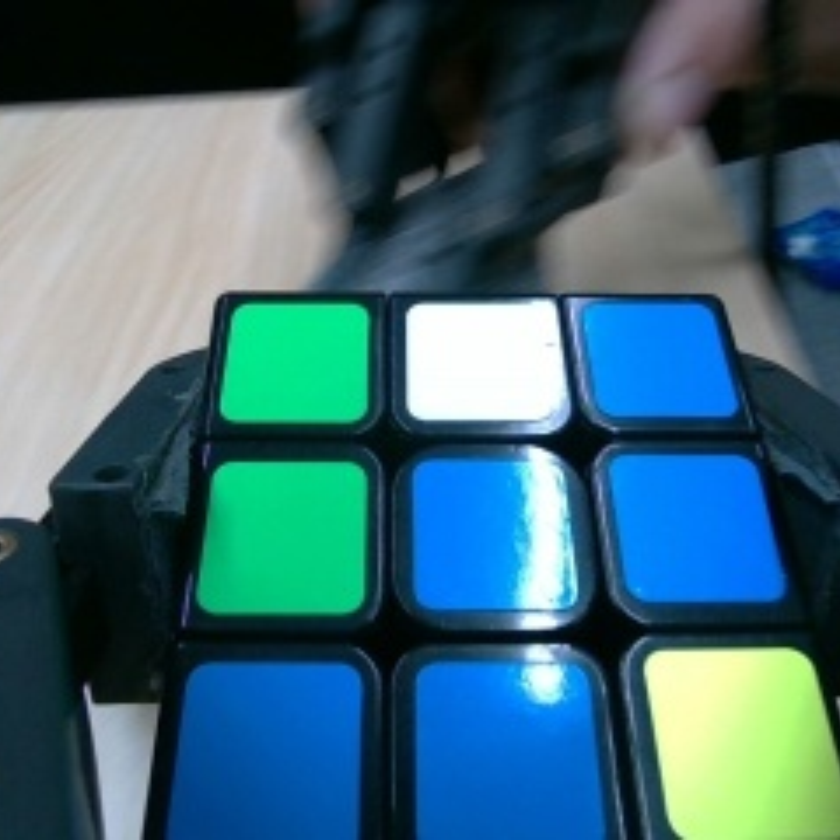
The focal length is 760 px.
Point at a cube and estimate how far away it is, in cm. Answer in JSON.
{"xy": [481, 561], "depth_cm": 7.3}
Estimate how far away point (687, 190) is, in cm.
35.6
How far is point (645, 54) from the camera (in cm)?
14.7
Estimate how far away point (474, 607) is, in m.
0.071
